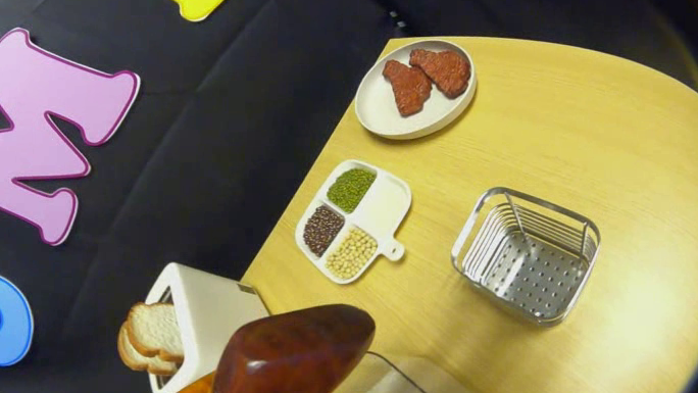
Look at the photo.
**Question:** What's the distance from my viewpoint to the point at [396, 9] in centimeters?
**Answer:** 75.4

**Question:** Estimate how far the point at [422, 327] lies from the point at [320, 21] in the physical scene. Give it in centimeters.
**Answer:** 68.7

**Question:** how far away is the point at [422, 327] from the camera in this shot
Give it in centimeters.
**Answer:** 30.4

